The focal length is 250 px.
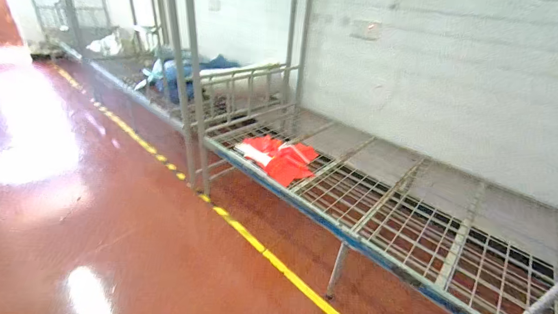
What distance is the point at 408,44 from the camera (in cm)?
148.3

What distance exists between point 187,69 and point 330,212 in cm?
111.1

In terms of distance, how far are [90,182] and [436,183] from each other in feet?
7.35

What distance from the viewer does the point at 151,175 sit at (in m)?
2.11

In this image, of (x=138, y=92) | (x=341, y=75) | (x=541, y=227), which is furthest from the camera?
(x=138, y=92)

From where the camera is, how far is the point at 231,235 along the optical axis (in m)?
1.43

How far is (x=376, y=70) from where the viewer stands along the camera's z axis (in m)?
1.65

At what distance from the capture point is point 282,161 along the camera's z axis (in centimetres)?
127.6

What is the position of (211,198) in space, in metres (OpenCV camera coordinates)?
(-0.444, 0.275, 1.676)

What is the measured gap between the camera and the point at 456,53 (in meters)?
1.38

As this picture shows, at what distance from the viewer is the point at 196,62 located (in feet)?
4.33

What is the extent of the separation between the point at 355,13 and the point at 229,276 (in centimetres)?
170.6

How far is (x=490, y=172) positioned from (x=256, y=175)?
1.36 metres

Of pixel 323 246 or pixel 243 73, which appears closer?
pixel 323 246

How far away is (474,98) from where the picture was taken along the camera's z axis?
1.43m

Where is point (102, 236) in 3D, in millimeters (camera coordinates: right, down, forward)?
(-1011, 458, 1456)

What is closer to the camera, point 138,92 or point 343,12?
point 343,12

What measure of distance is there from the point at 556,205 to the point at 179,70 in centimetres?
197.4

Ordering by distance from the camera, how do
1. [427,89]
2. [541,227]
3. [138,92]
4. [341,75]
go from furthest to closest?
[138,92], [341,75], [427,89], [541,227]

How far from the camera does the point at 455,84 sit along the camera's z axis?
4.821 ft

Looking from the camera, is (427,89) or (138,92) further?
(138,92)

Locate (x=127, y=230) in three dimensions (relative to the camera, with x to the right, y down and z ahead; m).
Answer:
(-0.899, 0.436, 1.507)

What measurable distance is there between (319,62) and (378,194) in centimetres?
109.0
